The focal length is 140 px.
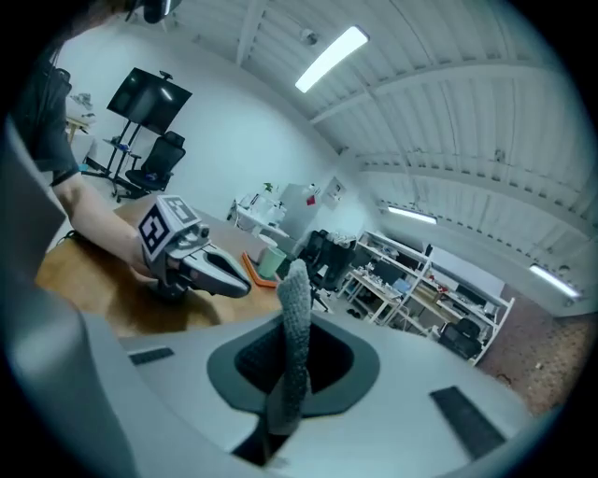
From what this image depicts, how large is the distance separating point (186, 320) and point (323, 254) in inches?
78.45

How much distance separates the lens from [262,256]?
0.492m

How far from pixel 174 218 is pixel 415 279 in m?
3.873

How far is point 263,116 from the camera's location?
2012mm

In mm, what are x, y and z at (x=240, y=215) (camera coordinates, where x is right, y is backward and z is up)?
(-630, -1475, 264)

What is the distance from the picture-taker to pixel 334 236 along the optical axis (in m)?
1.873

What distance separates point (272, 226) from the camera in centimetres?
171.1

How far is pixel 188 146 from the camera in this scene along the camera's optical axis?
5.722 feet

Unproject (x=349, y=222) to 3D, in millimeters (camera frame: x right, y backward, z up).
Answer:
(1410, -3681, 448)

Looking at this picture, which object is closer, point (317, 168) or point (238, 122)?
point (238, 122)

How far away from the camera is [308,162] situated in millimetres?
2709

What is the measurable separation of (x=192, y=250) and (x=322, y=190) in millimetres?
3122

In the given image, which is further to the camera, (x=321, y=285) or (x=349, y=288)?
(x=349, y=288)

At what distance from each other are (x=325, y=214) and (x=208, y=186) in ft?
8.270

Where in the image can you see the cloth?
(295, 327)

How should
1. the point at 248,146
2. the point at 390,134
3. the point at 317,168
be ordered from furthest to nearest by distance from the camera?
the point at 317,168, the point at 248,146, the point at 390,134

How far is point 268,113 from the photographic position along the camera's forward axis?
201.4 centimetres

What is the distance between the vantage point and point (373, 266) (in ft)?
9.948
